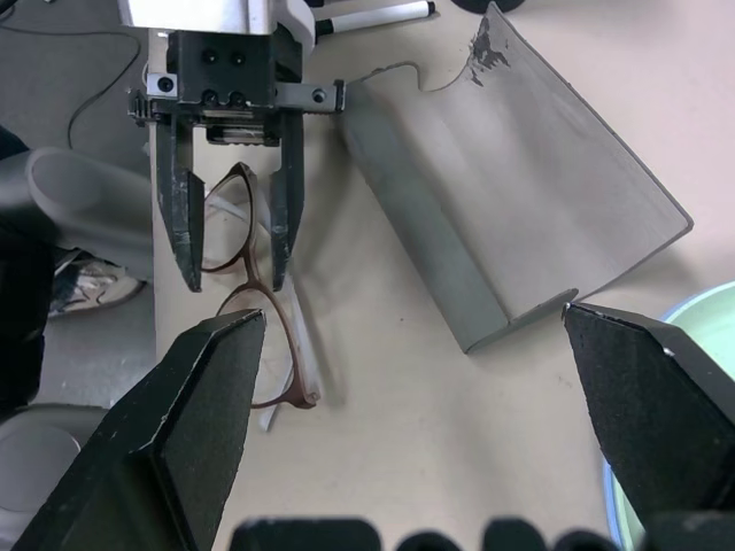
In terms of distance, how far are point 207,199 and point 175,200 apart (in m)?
0.05

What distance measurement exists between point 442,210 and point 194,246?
0.380 ft

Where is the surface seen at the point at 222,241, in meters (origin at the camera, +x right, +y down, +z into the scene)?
(-0.069, -0.018, 0.229)

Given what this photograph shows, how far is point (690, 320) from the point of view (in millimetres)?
195

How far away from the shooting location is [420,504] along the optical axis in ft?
0.59

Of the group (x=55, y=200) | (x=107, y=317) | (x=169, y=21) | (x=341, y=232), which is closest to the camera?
(x=169, y=21)

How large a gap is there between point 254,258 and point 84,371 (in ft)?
2.83

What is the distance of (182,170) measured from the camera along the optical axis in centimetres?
18.8

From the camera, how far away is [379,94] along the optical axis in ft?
0.83

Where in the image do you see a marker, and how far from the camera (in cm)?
[374,17], 27.5 cm

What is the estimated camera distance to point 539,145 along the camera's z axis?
0.23 metres

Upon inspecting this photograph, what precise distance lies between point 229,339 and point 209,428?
0.65 inches

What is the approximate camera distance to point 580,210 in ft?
0.73

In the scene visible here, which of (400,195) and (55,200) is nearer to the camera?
(400,195)

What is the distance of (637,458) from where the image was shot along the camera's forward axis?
0.249ft

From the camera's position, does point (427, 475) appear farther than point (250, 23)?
Yes

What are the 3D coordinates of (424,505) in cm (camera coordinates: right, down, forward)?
(2.6, 9.1, 18.1)

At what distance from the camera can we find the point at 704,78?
27.2 centimetres
